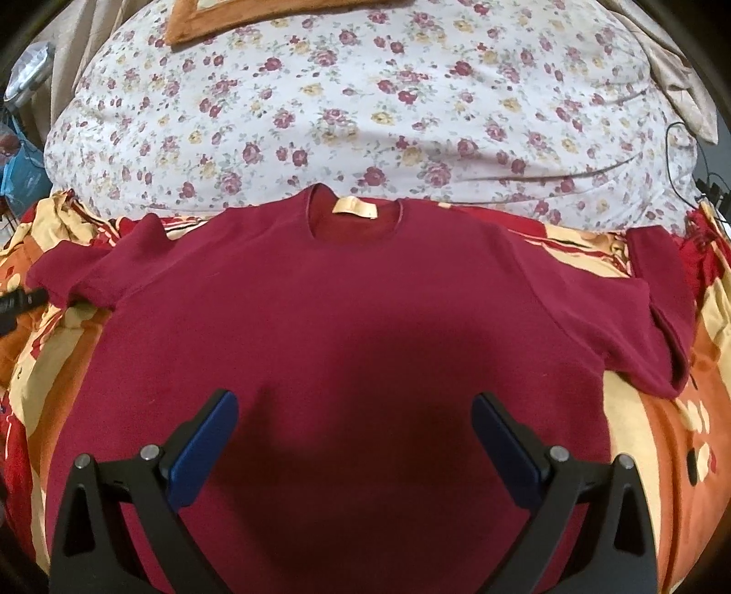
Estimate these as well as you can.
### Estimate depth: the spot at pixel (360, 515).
10 cm

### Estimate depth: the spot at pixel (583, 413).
11 cm

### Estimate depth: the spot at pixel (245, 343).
16 cm

